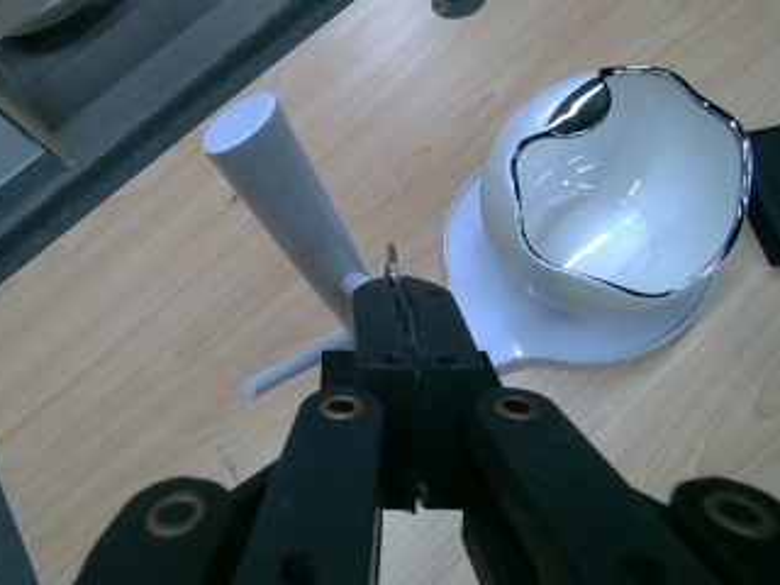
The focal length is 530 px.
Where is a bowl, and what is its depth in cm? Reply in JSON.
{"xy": [617, 169], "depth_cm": 33.0}
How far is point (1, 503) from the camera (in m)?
1.07
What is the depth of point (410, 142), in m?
0.43
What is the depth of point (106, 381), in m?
0.41
